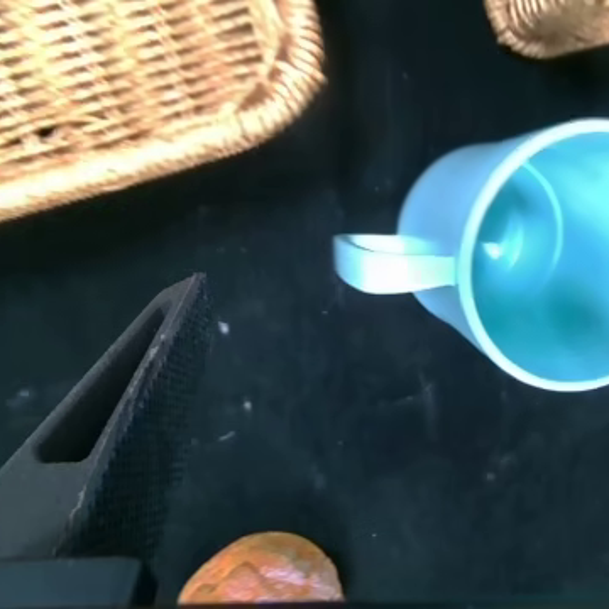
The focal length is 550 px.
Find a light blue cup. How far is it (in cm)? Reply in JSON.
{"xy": [533, 208], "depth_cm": 22.2}
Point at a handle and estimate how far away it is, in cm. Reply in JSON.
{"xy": [386, 263], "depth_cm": 15.0}
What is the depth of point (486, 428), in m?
0.264
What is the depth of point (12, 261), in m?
0.205
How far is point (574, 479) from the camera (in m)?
0.283
